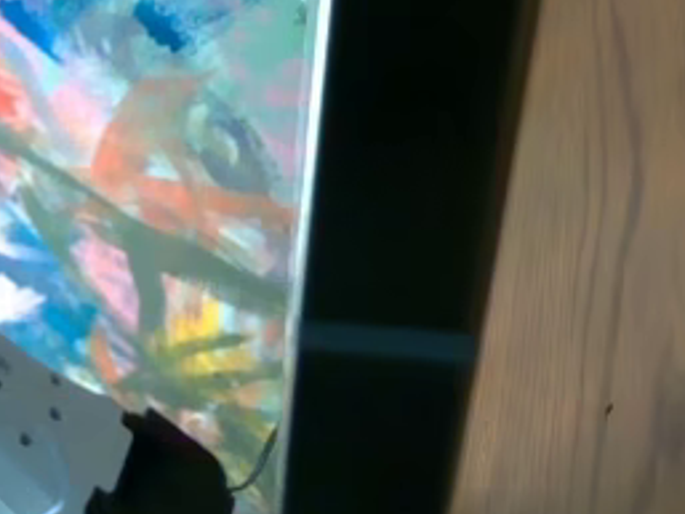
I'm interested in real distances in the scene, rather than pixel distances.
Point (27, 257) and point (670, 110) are 0.965 m apart.
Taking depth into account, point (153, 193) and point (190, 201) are 0.048 m apart.
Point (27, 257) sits 1.198 m from the camera.
